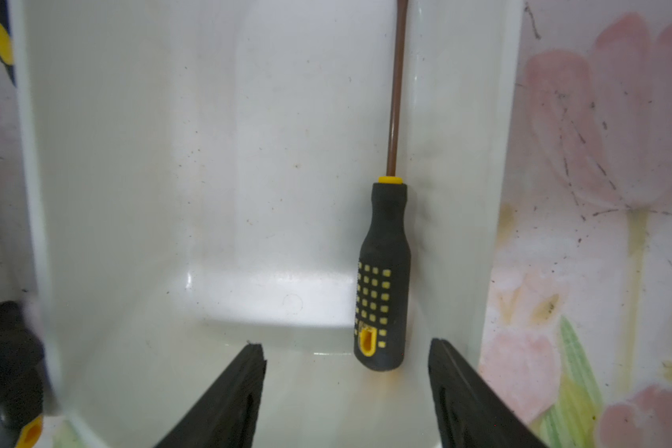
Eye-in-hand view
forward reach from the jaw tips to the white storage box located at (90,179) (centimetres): 3.5
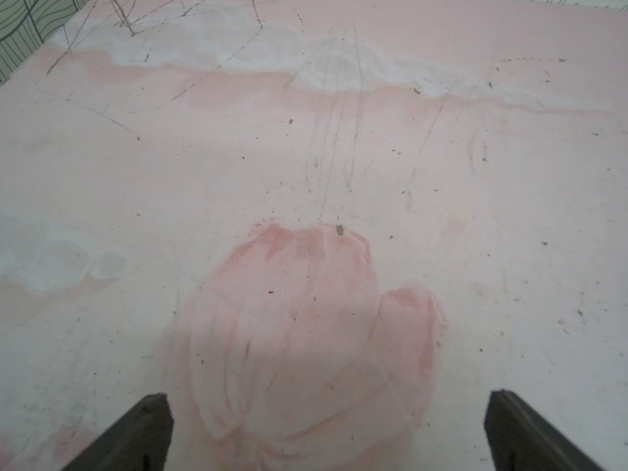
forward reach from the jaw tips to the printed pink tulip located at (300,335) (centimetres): 5.0
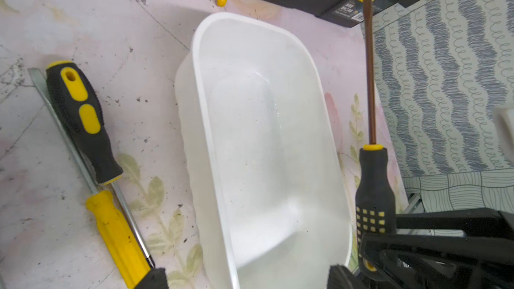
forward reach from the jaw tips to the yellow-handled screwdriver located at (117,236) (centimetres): 6.4
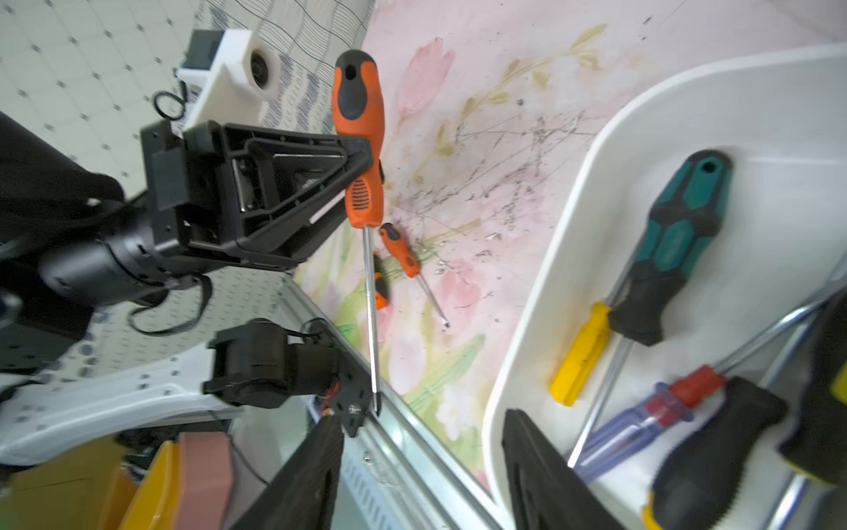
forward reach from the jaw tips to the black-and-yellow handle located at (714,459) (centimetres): 2.6
